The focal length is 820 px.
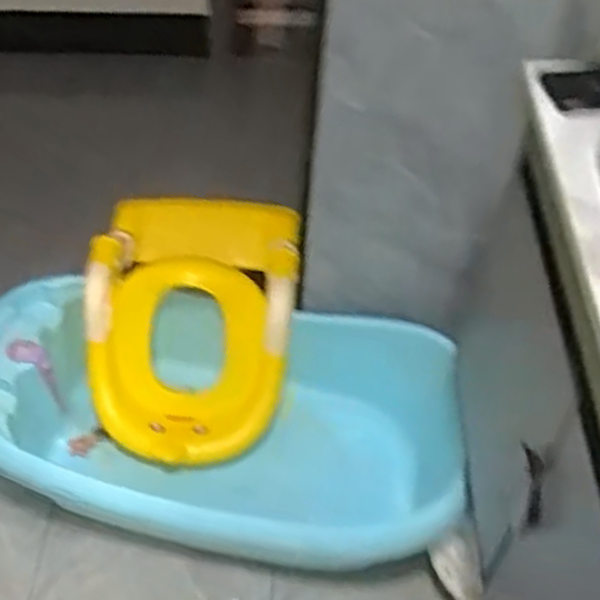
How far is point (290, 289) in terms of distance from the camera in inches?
57.00

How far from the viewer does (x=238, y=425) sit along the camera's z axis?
1467mm

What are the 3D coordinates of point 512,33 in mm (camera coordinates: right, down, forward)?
(259, -324, 1114)

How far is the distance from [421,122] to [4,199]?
144.3cm

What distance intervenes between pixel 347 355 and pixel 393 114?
1.446 ft

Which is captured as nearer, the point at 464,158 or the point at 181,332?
the point at 464,158

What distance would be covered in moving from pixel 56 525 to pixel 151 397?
28.9cm

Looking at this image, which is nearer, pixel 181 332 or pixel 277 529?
pixel 277 529

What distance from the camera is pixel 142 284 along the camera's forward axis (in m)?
1.478

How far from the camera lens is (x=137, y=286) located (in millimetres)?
1485

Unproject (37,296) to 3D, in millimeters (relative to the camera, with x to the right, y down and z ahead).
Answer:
(-487, -8, 1495)

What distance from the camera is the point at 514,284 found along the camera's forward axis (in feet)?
4.616

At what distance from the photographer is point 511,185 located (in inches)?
50.62

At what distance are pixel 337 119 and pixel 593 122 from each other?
51.4cm

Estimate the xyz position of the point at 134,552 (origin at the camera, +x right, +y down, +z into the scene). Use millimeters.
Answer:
(-282, 431, 1346)

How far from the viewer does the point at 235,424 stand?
1.468 metres

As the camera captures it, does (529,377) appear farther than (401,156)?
Yes

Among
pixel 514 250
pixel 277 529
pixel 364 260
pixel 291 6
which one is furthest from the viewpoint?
pixel 291 6

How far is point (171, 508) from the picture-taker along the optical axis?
1.231 meters

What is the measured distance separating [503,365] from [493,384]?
0.154ft

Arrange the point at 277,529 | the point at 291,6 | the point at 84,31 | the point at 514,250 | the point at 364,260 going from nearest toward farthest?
the point at 277,529, the point at 514,250, the point at 364,260, the point at 84,31, the point at 291,6

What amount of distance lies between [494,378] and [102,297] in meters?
0.722

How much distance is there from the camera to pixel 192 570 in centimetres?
132.4
